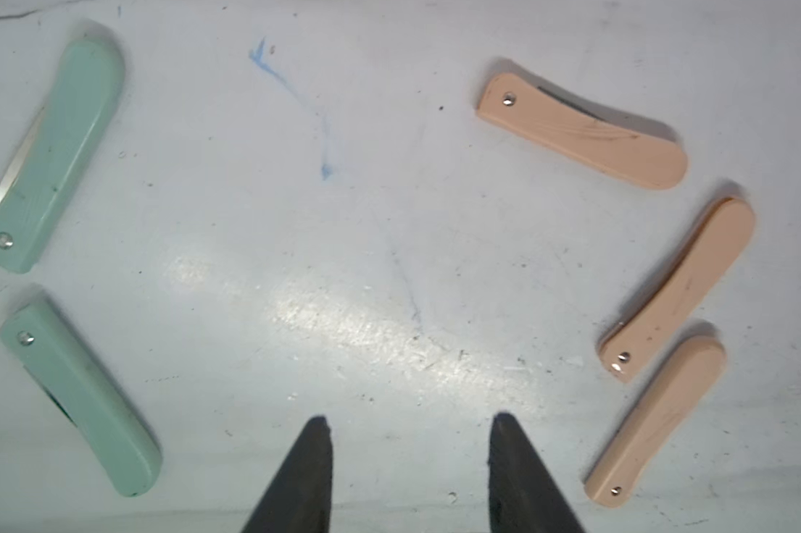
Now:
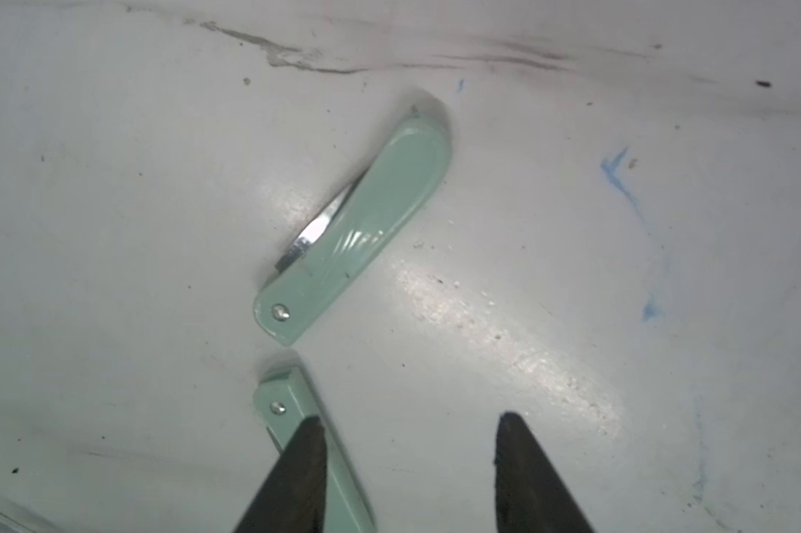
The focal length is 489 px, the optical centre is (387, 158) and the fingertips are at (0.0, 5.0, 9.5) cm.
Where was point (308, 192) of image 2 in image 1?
[12, 128]
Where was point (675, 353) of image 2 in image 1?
[357, 202]
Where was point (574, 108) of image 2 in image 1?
[213, 13]
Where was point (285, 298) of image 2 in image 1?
[6, 226]
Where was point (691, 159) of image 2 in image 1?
[314, 38]
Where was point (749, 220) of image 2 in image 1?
[372, 78]
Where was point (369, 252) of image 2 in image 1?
[69, 167]
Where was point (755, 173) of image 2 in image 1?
[363, 40]
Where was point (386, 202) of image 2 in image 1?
[74, 121]
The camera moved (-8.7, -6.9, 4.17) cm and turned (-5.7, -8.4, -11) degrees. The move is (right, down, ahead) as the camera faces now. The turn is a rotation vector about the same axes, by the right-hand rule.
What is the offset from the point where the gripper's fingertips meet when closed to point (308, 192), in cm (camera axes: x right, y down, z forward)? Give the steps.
In image 1: (12, 128)
Lens distortion: small
With the camera's turn undone = (12, 128) rotated by (5.7, 8.4, 11) degrees = (125, 24)
Disparity in x = 125 - 308 = -183 px
Pixels from centre = 125 - 387 = -262 px
Depth = (focal length · move right - pixels from centre · move ahead) / disparity = (489 · (-8.7) - (-262) · 4.17) / (-183) = (-4254.3 - (-1092.54)) / (-183) = -3161.76 / (-183) = 17.3 cm
Right of the camera = (x - centre x) · depth / focal length = (308 - 387) · 17.3 / 489 = -2.8 cm
Down from the camera = (y - centre y) · depth / focal length = (192 - 158) · 17.3 / 489 = 1.2 cm
Offset = (right, down, depth) - fingertips = (-2.8, 1.2, 17.3) - (0.0, 5.0, 9.5) = (-2.8, -3.8, 7.8) cm
Is that point where the fingertips would close? no
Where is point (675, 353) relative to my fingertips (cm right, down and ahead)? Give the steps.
In image 1: (357, 202)
Lens distortion: small
With the camera's turn undone = (357, 202) rotated by (5.7, 8.4, 11) degrees = (425, 154)
Disparity in x = 425 - 675 = -250 px
Pixels from centre = 425 - 387 = 38 px
Depth = (focal length · move right - pixels from centre · move ahead) / disparity = (489 · (-8.7) - 38 · 4.17) / (-250) = (-4254.3 - 158.46) / (-250) = -4412.76 / (-250) = 17.7 cm
Right of the camera ≈ 10.4 cm
Down from the camera ≈ 6.6 cm
Offset = (right, down, depth) - fingertips = (10.4, 6.6, 17.7) - (0.0, 5.0, 9.5) = (10.4, 1.6, 8.2) cm
Is that point where the fingertips would close? no
